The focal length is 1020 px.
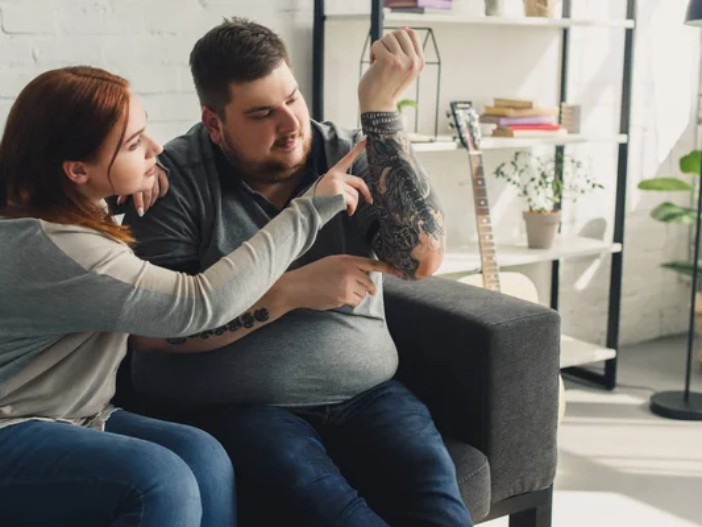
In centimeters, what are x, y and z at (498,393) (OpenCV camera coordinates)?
(28, 25, 193)

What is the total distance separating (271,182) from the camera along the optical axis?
74.7 inches

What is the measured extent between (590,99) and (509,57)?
0.44 metres

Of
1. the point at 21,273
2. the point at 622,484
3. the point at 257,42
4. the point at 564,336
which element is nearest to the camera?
the point at 21,273

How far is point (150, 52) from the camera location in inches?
105

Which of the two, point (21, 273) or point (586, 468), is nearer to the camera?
point (21, 273)

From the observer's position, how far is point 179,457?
1.52 m

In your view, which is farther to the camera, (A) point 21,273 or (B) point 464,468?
(B) point 464,468

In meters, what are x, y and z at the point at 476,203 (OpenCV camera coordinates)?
(0.36, -0.17, 2.94)

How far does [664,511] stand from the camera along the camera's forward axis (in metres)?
2.56

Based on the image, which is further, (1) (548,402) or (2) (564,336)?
(2) (564,336)

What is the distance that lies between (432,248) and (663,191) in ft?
7.83

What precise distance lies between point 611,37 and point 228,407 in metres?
2.48

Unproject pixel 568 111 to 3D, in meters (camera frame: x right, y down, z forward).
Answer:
(0.72, -0.50, 3.39)

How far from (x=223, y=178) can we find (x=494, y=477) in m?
0.76

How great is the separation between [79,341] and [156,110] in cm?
124

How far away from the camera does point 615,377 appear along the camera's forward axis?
355 centimetres

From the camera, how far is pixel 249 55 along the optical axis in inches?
69.4

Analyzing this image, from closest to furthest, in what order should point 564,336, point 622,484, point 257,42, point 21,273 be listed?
point 21,273 → point 257,42 → point 622,484 → point 564,336

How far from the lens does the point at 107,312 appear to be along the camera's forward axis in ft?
4.90

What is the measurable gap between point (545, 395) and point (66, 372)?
0.93 meters

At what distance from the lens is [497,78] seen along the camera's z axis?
11.2 ft

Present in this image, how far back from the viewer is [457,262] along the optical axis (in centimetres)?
312
